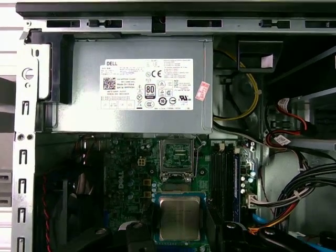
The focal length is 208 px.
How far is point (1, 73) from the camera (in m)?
0.336
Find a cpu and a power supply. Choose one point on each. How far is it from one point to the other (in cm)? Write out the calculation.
Cpu: pixel (180, 217), depth ≈ 15.1 cm
Power supply: pixel (133, 84), depth ≈ 17.2 cm
Gap across the image ≈ 10.8 cm
Depth gap = 17.2 - 15.1 = 2.1 cm
Distance = sqrt(gap across the image^2 + depth gap^2) = sqrt(10.8^2 + 2.1^2) = 11.0 cm
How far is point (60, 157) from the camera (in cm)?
20.5
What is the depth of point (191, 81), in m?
0.171
